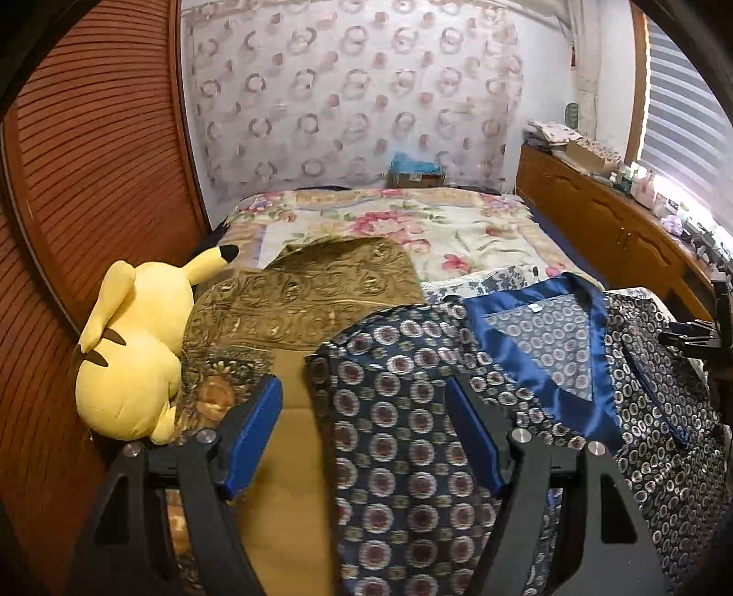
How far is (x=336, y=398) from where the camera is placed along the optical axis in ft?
0.499

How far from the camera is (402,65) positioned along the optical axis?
1.320 meters

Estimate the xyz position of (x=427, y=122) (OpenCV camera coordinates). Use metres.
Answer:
(0.442, -1.247, 1.610)

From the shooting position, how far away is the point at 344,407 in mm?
149

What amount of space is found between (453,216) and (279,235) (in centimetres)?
69.2

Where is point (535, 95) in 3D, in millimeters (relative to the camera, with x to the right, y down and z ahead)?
(1322, -1599, 1397)

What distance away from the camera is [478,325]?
26.6cm

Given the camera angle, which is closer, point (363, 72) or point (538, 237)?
point (538, 237)

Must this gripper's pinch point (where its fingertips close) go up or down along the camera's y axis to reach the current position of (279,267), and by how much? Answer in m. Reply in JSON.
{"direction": "up", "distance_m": 0.066}

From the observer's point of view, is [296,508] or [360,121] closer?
[296,508]

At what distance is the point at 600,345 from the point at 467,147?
76.74 inches

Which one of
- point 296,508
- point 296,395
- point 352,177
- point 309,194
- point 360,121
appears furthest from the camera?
point 352,177

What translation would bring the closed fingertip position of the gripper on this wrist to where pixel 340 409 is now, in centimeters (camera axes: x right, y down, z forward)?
(-1.3, 2.4, 1.8)

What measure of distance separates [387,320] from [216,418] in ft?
0.455

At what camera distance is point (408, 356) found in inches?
7.14

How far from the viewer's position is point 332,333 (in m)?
0.201

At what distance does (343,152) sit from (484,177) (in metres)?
1.071

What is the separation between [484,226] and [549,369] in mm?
938

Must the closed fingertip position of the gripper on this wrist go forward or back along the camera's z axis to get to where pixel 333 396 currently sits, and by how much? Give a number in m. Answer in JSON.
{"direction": "forward", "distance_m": 0.022}

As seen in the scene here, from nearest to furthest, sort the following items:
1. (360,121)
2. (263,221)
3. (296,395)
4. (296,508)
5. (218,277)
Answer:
(296,508), (296,395), (218,277), (263,221), (360,121)

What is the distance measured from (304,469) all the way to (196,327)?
5.70 inches

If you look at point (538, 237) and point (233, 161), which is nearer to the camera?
point (538, 237)

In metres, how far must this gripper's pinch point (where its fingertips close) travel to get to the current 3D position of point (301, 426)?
0.061

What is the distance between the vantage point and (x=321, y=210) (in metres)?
1.112

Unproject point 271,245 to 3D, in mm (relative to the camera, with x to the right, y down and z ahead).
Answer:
(-298, -187, 861)

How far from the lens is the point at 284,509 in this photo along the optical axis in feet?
0.392

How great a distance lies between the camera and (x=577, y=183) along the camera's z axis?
4.106 ft
